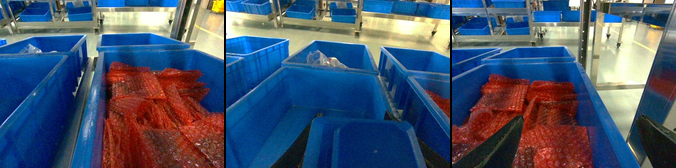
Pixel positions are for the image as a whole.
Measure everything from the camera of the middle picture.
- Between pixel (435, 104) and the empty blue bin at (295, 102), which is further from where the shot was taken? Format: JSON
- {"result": "empty blue bin at (295, 102)"}
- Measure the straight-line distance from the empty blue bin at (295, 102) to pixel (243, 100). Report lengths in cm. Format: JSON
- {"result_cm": 24.2}
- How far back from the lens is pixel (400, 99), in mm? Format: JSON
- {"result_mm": 535}
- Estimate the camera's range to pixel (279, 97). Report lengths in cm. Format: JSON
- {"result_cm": 43.6}
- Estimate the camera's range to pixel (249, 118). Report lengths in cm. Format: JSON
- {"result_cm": 30.7}
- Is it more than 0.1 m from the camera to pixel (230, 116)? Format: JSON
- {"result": true}
